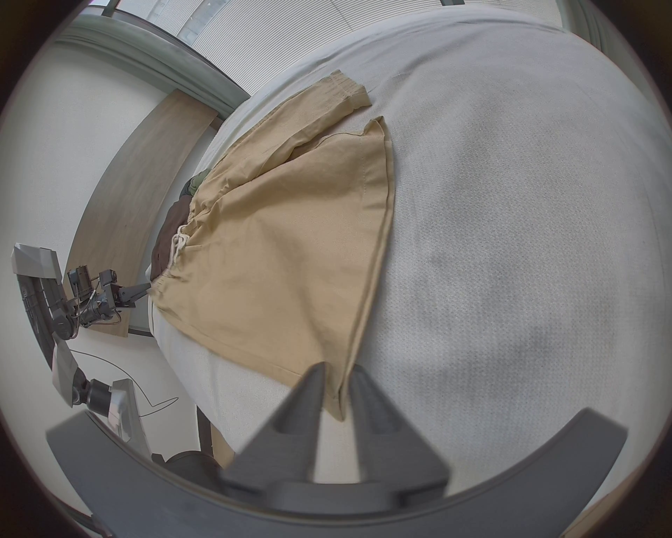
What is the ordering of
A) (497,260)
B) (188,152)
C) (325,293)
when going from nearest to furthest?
(497,260) < (325,293) < (188,152)

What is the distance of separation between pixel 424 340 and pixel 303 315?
0.08m

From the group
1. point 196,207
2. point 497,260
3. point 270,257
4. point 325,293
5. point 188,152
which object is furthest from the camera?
point 188,152

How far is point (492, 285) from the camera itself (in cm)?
7.4

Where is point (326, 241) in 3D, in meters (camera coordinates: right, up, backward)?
(-0.007, 0.021, -0.138)

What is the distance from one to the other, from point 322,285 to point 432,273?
0.07 meters

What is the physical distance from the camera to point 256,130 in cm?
27.6

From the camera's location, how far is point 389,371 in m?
0.09

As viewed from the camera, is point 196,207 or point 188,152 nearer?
point 196,207

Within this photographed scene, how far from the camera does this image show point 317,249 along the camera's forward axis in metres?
0.14

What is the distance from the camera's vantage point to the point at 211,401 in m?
0.18

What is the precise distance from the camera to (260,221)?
0.668 feet

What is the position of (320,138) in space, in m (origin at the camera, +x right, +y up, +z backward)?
(-0.017, 0.151, -0.183)

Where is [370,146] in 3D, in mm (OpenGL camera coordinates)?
(28, 97, -126)

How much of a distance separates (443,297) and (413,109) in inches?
6.77

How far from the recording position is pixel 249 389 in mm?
147

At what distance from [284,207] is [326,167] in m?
0.06

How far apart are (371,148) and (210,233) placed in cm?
31.4

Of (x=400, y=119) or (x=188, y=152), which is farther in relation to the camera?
(x=188, y=152)

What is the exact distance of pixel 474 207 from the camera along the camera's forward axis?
8.8cm

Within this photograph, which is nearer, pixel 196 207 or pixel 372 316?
pixel 372 316

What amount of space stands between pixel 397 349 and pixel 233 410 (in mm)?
192

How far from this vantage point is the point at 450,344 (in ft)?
0.26
